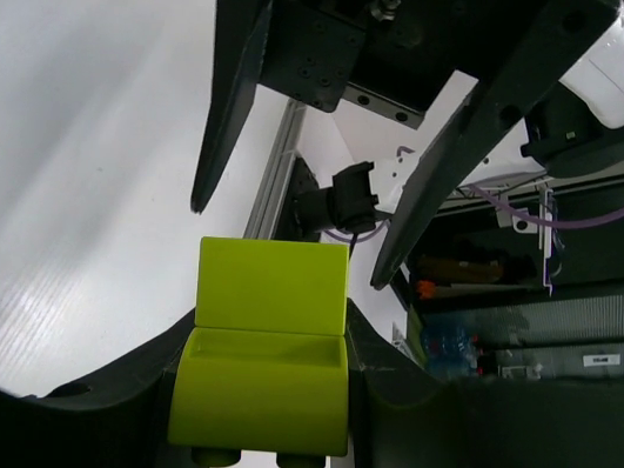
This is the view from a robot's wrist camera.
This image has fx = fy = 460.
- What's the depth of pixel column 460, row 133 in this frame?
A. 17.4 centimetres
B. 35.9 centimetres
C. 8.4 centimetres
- A
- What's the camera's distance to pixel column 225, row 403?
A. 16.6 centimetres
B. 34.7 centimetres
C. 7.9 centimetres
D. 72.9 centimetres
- C
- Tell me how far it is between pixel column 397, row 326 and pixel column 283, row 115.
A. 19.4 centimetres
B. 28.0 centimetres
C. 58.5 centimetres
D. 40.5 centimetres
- C
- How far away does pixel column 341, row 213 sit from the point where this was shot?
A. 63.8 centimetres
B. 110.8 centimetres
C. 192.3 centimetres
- A
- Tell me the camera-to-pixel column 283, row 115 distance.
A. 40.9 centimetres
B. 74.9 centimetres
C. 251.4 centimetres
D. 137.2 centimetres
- B
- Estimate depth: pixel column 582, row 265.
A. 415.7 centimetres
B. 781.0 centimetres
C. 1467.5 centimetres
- A
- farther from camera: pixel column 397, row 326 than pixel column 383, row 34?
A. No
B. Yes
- B
